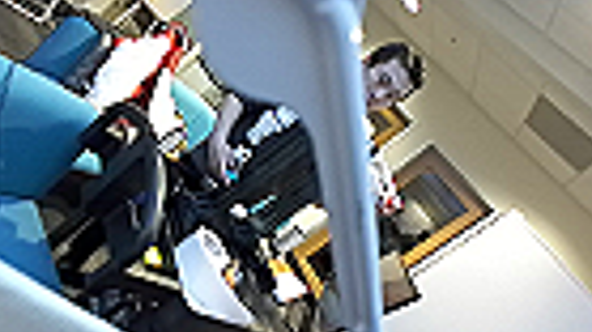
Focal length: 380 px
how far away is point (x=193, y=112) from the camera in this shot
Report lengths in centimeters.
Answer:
233.6 centimeters.
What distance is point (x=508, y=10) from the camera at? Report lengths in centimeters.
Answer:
254.7 centimeters.
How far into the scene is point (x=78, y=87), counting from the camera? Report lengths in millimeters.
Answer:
1720 millimeters.
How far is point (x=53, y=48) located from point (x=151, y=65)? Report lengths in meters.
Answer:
0.410 meters.
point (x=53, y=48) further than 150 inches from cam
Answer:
No.
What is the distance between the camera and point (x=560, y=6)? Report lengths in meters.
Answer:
2.197 meters.
